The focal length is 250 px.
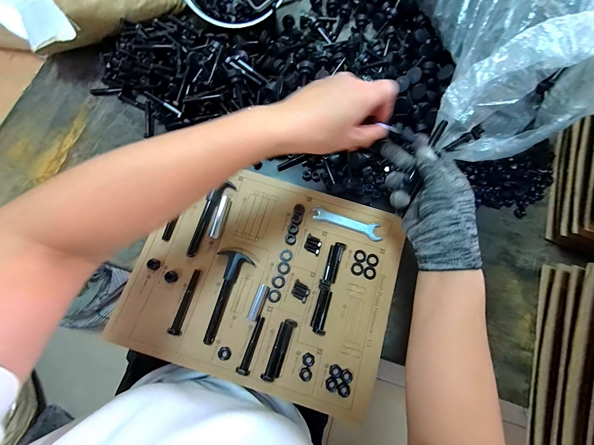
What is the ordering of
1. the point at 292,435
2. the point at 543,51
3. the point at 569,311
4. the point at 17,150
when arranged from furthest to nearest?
the point at 17,150, the point at 569,311, the point at 543,51, the point at 292,435

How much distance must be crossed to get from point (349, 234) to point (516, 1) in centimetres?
40.9

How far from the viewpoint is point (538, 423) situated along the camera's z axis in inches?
14.48

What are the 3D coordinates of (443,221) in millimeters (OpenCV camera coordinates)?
(152, -1, 264)

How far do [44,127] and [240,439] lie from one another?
61.4cm

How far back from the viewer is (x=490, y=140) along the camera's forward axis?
1.386 ft

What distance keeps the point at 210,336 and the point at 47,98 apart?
0.552 m

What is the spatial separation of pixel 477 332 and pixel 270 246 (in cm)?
27.3

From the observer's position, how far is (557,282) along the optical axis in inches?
16.04

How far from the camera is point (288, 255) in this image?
39.2 centimetres

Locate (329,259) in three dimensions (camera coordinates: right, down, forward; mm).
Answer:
(50, 56, 386)

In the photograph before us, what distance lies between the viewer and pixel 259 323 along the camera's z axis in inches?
14.26

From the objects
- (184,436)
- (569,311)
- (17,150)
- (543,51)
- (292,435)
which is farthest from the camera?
(17,150)

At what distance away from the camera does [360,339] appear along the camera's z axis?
367mm

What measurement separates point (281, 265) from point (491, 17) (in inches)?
18.92

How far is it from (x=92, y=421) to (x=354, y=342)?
29.6 centimetres

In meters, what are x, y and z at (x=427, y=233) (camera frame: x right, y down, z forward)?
(0.144, 0.012, 0.281)

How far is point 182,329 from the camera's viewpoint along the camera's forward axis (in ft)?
1.181

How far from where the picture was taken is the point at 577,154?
0.442m

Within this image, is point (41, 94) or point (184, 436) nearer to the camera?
point (184, 436)

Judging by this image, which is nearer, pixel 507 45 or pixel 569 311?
pixel 507 45

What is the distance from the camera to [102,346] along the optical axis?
0.913 m

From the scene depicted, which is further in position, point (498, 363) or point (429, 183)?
point (498, 363)
